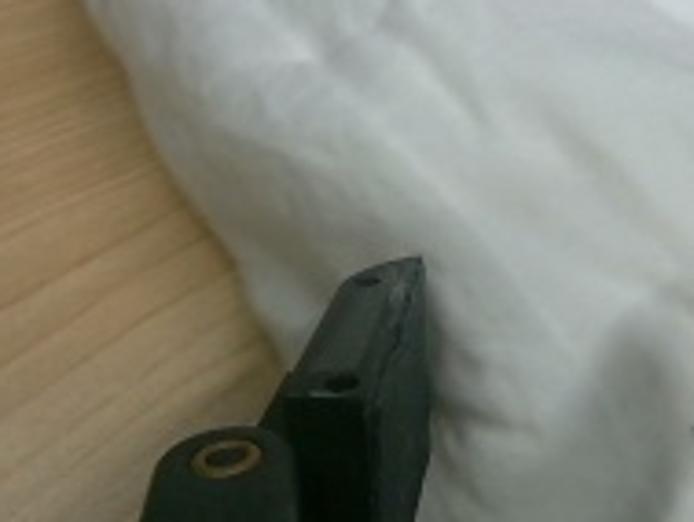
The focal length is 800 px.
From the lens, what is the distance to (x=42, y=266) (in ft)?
0.502

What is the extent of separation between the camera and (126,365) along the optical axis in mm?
146

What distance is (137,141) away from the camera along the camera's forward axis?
0.563ft

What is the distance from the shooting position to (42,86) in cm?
17.4

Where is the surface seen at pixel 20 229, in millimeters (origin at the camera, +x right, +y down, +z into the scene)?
(-57, -5, 156)

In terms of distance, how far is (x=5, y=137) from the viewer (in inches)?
6.56

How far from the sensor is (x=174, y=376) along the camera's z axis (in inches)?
5.75

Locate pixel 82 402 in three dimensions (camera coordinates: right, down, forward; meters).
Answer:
(-0.043, 0.024, 0.141)

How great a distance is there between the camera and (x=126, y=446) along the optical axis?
13.9 centimetres

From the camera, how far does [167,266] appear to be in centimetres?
15.5

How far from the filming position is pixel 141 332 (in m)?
0.150

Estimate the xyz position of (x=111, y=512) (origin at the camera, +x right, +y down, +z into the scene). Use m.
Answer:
(-0.036, 0.040, 0.133)
